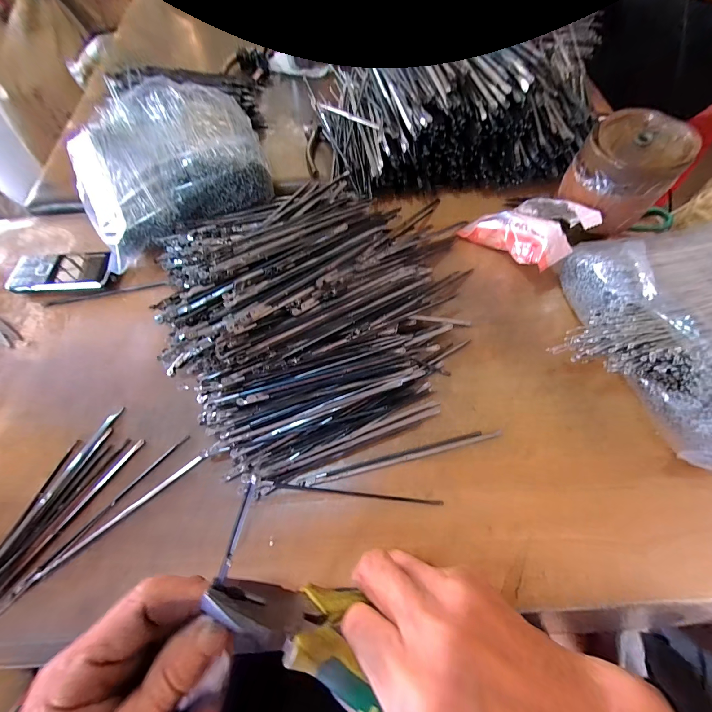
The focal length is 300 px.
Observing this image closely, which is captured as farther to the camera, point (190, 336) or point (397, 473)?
point (397, 473)

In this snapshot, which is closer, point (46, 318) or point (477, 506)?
point (477, 506)

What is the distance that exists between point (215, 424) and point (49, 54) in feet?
5.426

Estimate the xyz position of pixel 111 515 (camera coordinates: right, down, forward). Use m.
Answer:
(-0.214, 0.140, 0.264)

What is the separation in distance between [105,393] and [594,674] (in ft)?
1.383

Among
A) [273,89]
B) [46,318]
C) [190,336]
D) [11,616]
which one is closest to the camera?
[190,336]

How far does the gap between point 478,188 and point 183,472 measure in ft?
1.586

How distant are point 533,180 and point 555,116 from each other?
67 millimetres

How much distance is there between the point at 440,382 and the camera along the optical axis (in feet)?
0.983

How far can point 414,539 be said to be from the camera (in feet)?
0.803

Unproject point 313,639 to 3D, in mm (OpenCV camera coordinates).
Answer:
(-20, 131, 139)

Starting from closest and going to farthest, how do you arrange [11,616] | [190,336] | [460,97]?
[190,336]
[11,616]
[460,97]

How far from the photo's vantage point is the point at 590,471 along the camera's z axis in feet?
0.849

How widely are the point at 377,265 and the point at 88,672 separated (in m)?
0.315

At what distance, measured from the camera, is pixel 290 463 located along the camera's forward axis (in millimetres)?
269

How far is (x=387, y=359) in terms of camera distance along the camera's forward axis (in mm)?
283

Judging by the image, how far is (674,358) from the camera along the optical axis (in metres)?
0.225

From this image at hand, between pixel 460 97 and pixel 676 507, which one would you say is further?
pixel 460 97

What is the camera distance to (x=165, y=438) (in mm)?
291

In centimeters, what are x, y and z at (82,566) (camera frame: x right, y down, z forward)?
(-23.3, 17.9, 25.6)

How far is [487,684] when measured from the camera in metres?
0.121

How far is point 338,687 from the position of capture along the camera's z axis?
0.134 meters

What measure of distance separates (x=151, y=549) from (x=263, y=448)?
12.7 centimetres
